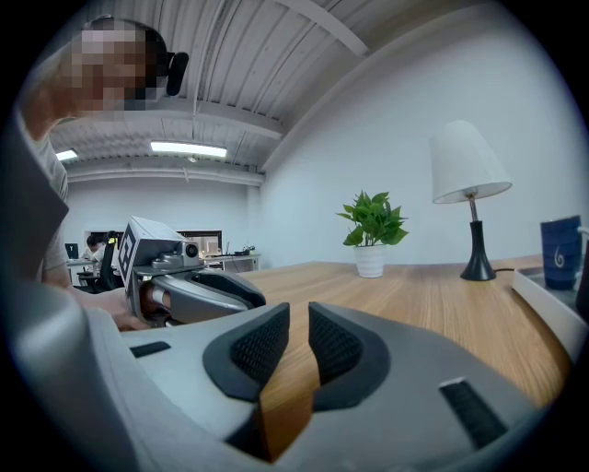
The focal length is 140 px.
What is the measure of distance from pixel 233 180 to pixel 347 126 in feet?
7.771

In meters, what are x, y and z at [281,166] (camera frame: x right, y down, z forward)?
(-0.252, -1.168, 2.243)

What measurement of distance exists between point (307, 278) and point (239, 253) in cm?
202.1

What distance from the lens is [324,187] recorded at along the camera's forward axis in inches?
57.52

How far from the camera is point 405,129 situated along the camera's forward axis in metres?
0.737

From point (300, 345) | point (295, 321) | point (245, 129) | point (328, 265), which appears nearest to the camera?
point (300, 345)

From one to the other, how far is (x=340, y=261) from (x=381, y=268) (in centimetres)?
96.4

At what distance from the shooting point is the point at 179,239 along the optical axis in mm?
151

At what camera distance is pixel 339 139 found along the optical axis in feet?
4.127

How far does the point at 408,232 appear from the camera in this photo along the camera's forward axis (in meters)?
0.333

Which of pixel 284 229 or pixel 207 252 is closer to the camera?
pixel 284 229

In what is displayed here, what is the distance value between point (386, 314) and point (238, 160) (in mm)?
3508

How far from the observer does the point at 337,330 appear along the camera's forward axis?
7.1cm

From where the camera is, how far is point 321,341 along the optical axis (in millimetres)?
85

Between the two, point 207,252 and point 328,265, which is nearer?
point 328,265

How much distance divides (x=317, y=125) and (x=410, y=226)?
5.239ft

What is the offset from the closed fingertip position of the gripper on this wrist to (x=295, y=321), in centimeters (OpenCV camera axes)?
(0.7, 8.0, 8.7)

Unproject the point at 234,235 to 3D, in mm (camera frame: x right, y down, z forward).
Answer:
(-1390, 26, 2983)

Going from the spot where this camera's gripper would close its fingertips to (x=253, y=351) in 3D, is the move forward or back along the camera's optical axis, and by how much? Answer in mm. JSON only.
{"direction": "back", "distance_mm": 41}

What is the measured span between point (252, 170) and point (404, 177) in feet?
10.136

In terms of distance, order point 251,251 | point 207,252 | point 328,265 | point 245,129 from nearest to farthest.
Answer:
point 328,265 < point 245,129 < point 251,251 < point 207,252

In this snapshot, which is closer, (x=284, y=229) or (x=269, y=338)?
(x=269, y=338)

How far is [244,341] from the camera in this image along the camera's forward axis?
0.201ft

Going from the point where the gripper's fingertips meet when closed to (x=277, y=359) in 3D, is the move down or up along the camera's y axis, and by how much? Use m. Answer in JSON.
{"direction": "down", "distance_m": 0.046}

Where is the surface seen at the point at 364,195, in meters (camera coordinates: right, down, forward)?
(0.228, -0.127, 0.422)

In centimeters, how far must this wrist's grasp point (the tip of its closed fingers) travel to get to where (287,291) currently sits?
25.3

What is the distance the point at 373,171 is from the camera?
3.307 feet
